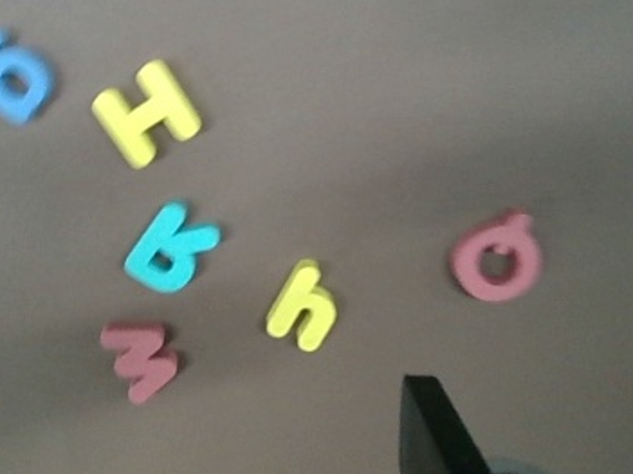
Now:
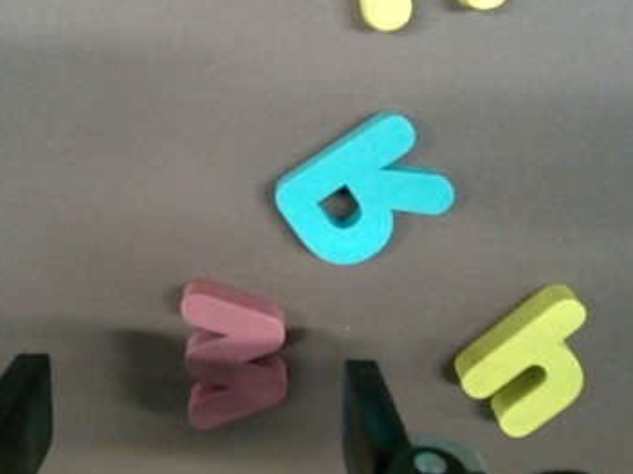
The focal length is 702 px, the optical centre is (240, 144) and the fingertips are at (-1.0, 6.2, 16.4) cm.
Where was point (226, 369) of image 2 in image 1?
[140, 366]
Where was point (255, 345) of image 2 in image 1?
[150, 348]
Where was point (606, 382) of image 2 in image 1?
[353, 301]
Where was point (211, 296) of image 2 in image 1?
[115, 330]
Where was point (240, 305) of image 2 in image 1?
[132, 329]
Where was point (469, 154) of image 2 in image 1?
[220, 208]
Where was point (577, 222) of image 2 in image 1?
[296, 223]
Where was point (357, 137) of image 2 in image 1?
[154, 222]
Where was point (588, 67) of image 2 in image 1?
[263, 144]
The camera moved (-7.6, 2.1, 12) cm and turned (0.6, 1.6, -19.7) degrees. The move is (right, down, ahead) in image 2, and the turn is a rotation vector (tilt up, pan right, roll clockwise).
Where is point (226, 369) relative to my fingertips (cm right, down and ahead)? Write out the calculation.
Match in image 1: (140, 366)
Lens distortion: small
With the camera's turn undone = (140, 366) rotated by (-0.6, -1.6, 19.7) degrees = (49, 325)
Shift in x = 49 − 226 = -177 px
Pixels from centre = 49 − 240 = -191 px
Depth = (focal length × move right − pixels from centre × move ahead) ÷ shift = (702 × (-7.6) − (-191) × 12) ÷ (-177) = (-5335.2 − (-2292)) ÷ (-177) = -3043.2 ÷ (-177) = 17.2 cm
Right of the camera = (x − centre x) × depth ÷ focal length = (226 − 240) × 17.2 ÷ 702 = -0.3 cm
Down from the camera = (y − centre y) × depth ÷ focal length = (369 − 144) × 17.2 ÷ 702 = 5.5 cm
From the fingertips = (right, down, depth) − fingertips = (-0.3, 5.5, 17.2) − (-1.0, 6.2, 16.4) = (0.7, -0.7, 0.8) cm
If I closed now, would that point be between the fingertips? maybe
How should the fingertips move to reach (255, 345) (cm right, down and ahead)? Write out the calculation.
Match in image 1: (150, 348)
Lens distortion: small
With the camera's turn undone = (150, 348) rotated by (-0.6, -1.6, 19.7) degrees = (65, 311)
Shift in x = 65 − 255 = -190 px
Pixels from centre = 65 − 240 = -175 px
Depth = (focal length × move right − pixels from centre × move ahead) ÷ shift = (702 × (-7.6) − (-175) × 12) ÷ (-190) = (-5335.2 − (-2100)) ÷ (-190) = -3235.2 ÷ (-190) = 17.0 cm
Right of the camera = (x − centre x) × depth ÷ focal length = (255 − 240) × 17.0 ÷ 702 = 0.4 cm
Down from the camera = (y − centre y) × depth ÷ focal length = (345 − 144) × 17.0 ÷ 702 = 4.9 cm
From the fingertips = (right, down, depth) − fingertips = (0.4, 4.9, 17.0) − (-1.0, 6.2, 16.4) = (1.4, -1.3, 0.6) cm
If I closed now, would that point be between the fingertips? maybe
